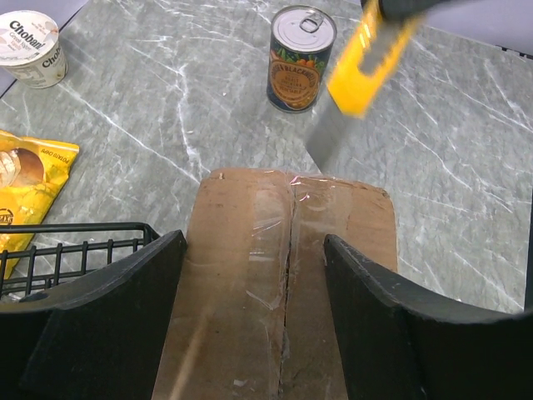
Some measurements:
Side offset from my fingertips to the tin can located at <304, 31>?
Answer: right by 4.6 centimeters
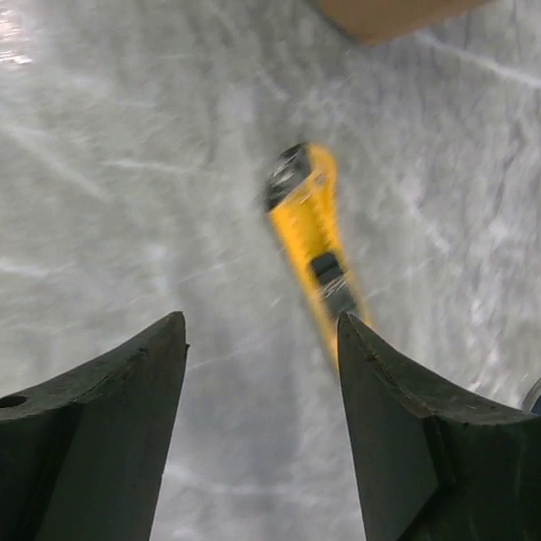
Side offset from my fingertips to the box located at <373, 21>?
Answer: right by 3.9 centimeters
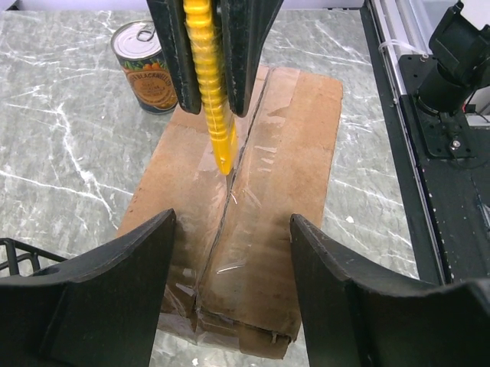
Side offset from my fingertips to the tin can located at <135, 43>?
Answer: left by 13.8 centimeters
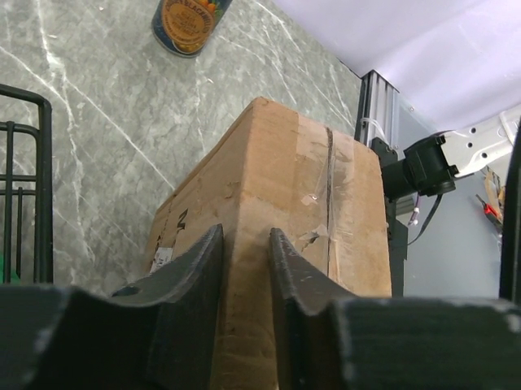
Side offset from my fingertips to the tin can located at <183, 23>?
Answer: left by 8.9 centimeters
